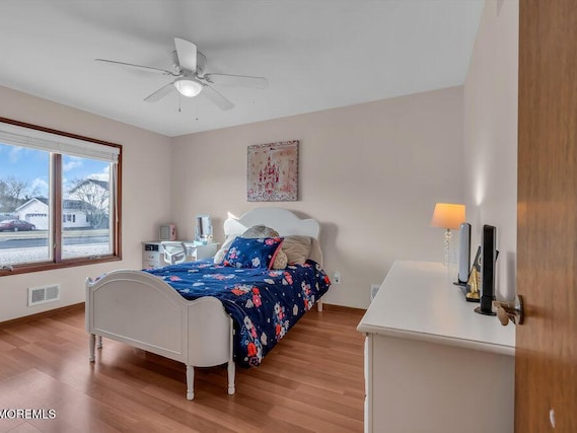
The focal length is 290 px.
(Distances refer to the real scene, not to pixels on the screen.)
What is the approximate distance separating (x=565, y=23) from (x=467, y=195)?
225 cm

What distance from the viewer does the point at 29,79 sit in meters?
2.62

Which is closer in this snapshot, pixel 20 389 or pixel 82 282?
pixel 20 389

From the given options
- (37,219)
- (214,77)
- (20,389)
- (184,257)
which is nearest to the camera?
(20,389)

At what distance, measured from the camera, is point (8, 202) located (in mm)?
2892

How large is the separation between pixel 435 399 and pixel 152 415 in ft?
5.09

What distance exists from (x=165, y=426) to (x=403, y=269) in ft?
5.97

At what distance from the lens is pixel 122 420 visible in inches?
62.9

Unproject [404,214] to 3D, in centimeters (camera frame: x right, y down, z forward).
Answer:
(125, -2, 313)

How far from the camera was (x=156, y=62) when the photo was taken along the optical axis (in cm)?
237

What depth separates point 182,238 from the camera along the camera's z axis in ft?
14.9

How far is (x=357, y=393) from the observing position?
1886 millimetres

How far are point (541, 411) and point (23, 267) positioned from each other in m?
4.09

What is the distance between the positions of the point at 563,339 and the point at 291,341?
2.36 meters

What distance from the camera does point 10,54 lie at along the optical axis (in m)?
2.21

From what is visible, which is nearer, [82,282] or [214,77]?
[214,77]

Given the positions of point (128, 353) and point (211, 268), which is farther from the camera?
point (211, 268)

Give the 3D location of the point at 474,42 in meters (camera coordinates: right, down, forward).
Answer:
(1.36, -1.29, 2.14)

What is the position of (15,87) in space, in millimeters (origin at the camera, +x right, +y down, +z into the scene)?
(-2753, -1299, 2790)

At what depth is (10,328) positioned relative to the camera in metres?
2.79

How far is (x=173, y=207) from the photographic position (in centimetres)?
462

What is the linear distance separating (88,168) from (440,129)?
13.8 ft

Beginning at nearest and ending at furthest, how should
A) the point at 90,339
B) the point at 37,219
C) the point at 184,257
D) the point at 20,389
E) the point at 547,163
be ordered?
1. the point at 547,163
2. the point at 20,389
3. the point at 90,339
4. the point at 37,219
5. the point at 184,257
